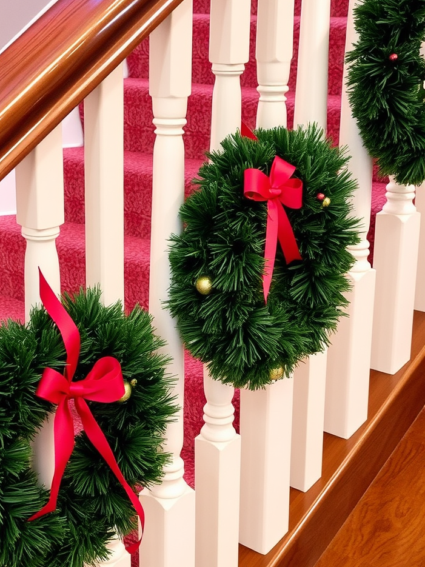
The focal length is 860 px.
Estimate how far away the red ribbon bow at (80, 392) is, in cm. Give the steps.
Opposite edges: (39, 270), (30, 520)
Real size ≈ 25.3 cm
Size in the image = √((39 - 30)² + (520 - 270)²) = 250 px
Depth = focal length × real size / size in the image = 860 × 25.3 / 250 = 87.0 cm
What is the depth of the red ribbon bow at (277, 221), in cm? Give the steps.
Opposite edges: (244, 170), (268, 293)
Real size ≈ 15.7 cm
Size in the image = √((268 - 244)² + (293 - 170)²) = 125 px
Depth = focal length × real size / size in the image = 860 × 15.7 / 125 = 108.0 cm
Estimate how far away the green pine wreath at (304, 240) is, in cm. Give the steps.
Opposite edges: (262, 129), (262, 389)
Real size ≈ 32.8 cm
Size in the image = 389 - 129 = 260 px
Depth = focal length × real size / size in the image = 860 × 32.8 / 260 = 108.5 cm
